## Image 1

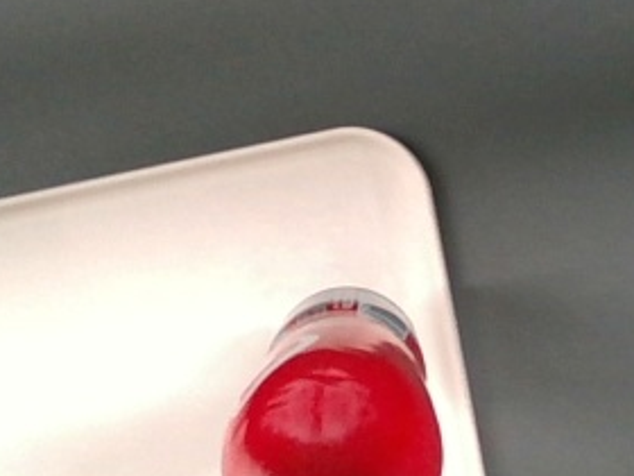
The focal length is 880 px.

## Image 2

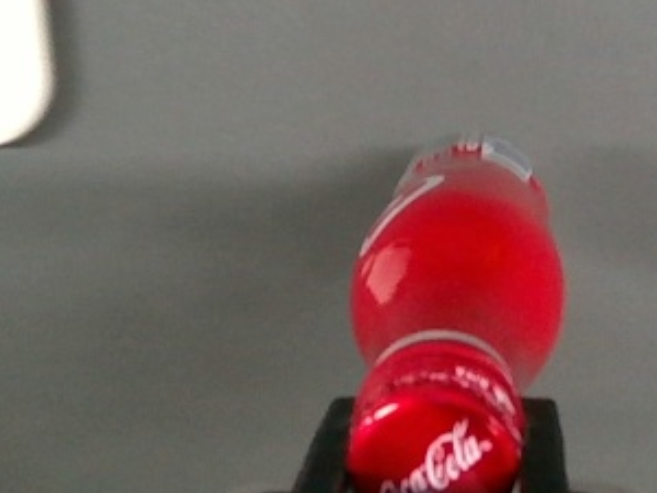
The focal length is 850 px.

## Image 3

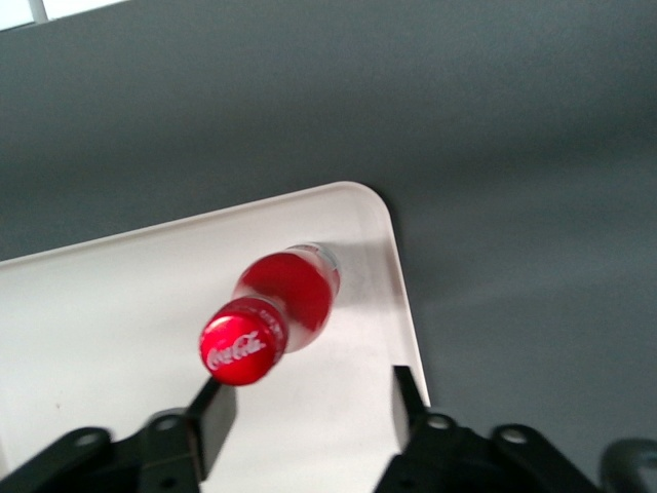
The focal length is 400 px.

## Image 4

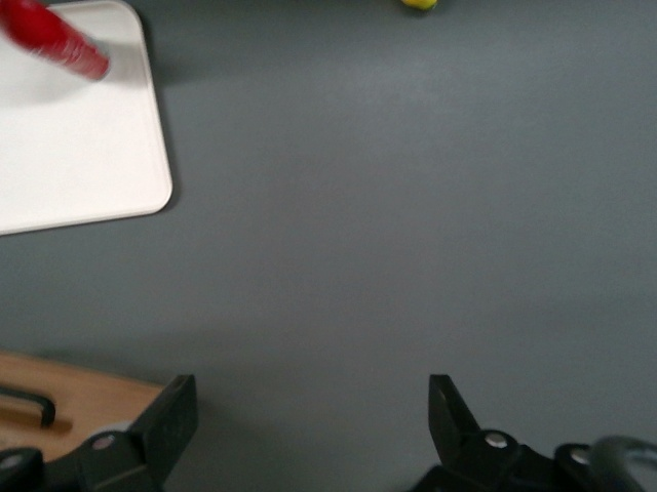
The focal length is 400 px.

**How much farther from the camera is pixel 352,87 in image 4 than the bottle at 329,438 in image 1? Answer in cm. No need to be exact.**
35

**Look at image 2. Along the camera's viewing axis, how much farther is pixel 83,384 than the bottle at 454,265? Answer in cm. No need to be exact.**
27

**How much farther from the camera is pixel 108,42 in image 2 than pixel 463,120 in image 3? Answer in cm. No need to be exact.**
10

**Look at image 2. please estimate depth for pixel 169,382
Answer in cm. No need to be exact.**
44

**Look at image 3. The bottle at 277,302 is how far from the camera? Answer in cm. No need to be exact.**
15

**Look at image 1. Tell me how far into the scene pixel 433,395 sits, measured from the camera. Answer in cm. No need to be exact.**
39

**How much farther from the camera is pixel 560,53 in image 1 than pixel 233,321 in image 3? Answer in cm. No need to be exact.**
25

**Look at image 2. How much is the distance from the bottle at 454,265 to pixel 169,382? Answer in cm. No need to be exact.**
29

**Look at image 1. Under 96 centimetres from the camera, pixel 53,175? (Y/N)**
Y

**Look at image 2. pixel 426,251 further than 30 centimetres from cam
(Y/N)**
N

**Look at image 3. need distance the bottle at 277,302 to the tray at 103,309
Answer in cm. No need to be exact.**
24

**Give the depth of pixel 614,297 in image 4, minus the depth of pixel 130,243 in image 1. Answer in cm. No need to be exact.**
20

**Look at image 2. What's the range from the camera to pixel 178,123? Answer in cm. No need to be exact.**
40

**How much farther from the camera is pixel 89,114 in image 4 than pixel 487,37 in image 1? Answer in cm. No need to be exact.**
12

